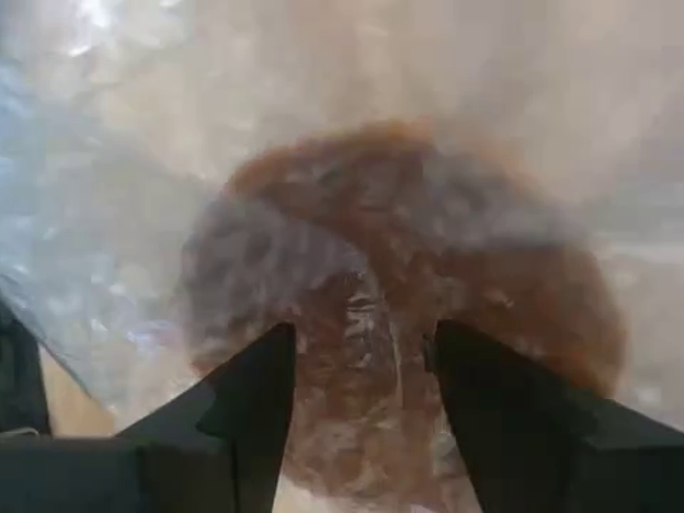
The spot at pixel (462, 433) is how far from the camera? The spot at pixel (462, 433) sits about 9.1 cm away.
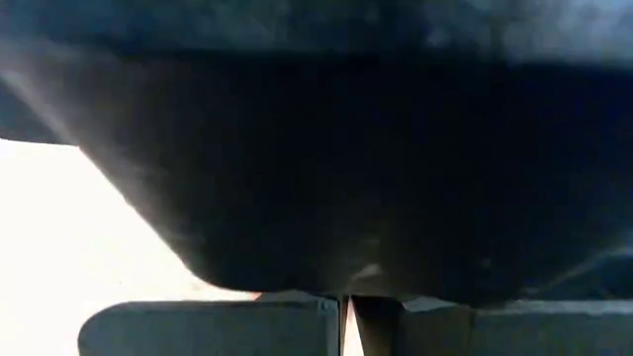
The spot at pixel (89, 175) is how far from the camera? The spot at pixel (89, 175) sits about 16.3 cm away.
